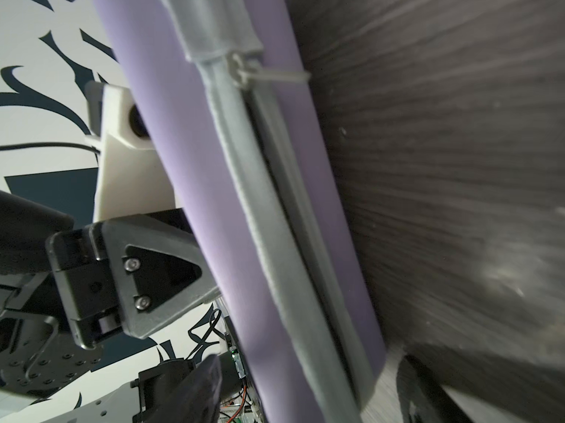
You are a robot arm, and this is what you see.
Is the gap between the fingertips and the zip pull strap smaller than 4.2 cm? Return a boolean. false
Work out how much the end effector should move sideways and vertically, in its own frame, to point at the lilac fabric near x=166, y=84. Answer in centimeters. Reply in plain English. In the gripper's own frame, pointing the fingers straight at the lilac fabric near x=166, y=84 calls for a shift of 3.9 cm left and 8.9 cm up.
